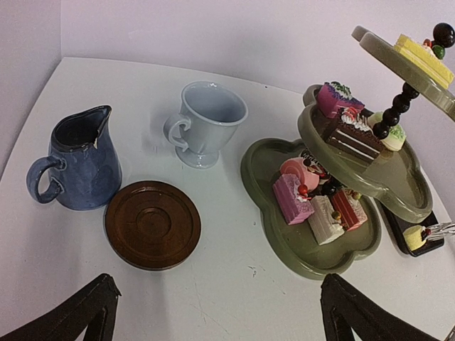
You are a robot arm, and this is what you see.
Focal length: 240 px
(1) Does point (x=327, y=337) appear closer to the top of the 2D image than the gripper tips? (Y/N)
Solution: N.
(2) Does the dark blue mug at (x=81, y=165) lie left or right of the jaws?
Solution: Left.
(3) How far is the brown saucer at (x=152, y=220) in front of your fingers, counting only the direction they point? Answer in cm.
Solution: Approx. 15.0 centimeters.
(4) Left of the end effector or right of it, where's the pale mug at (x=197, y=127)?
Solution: Left.
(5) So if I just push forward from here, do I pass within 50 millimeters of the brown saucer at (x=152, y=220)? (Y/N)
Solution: N.
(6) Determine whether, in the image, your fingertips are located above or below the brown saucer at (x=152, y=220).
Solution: Below.
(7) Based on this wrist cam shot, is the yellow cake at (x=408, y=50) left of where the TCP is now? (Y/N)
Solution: N.
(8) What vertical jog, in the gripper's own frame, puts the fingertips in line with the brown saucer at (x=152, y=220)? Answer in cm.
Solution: 8.0 centimeters down.
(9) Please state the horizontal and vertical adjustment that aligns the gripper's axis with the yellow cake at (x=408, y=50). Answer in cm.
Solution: 17.1 centimeters right / 11.7 centimeters up.
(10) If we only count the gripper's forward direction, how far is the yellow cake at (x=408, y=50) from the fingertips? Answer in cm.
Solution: Approx. 12.5 centimeters.
